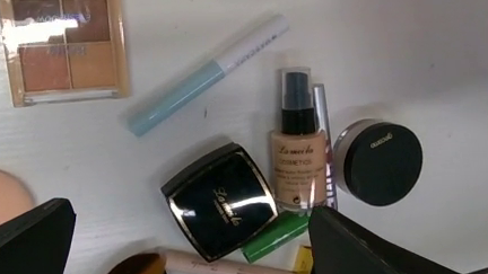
Operator: If this photo were flipped left to right, would the foundation bottle at (298, 143) appear to the left or right of the square black compact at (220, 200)?
Robot: left
Operator: If you convert top-origin pixel y to y-up coordinates using y' = height - y, which has the larger y', the square black compact or the foundation bottle at (298, 143)?
Robot: the foundation bottle
Operator: To bring the foundation bottle at (298, 143) into the middle of the view after focusing on the square black compact, should I tell the operator to pan left or right?
Robot: right
